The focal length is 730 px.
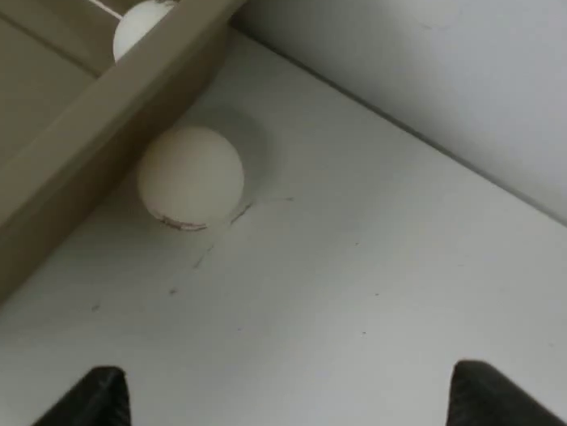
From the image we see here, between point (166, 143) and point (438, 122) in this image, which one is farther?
point (438, 122)

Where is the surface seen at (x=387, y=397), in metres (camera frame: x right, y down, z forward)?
(0.036, 0.064, 0.253)

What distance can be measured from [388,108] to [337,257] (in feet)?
0.24

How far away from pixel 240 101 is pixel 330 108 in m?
0.04

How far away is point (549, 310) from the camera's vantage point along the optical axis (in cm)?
27.0

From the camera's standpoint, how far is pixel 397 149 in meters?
0.30

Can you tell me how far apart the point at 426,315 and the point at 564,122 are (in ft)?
0.28

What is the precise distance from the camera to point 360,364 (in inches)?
10.16

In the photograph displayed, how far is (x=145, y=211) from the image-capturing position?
0.28m

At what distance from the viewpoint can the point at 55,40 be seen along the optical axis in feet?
1.03

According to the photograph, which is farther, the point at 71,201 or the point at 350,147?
the point at 350,147

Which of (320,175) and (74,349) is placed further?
(320,175)

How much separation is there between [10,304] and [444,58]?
18.6 cm

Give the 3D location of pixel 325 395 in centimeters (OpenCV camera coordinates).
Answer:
(1.5, 6.3, 25.2)

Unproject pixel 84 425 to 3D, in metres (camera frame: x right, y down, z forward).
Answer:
(-0.025, 0.027, 0.093)

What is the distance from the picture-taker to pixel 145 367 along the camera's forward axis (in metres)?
0.26

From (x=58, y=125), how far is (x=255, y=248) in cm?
10.9

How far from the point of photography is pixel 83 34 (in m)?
0.32

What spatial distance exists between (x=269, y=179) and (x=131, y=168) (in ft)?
0.18

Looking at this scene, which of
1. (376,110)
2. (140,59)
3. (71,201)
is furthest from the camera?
(376,110)

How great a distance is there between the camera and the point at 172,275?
0.891 feet

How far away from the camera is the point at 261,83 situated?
0.32 meters

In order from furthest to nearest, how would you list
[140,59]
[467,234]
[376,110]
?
[376,110]
[467,234]
[140,59]
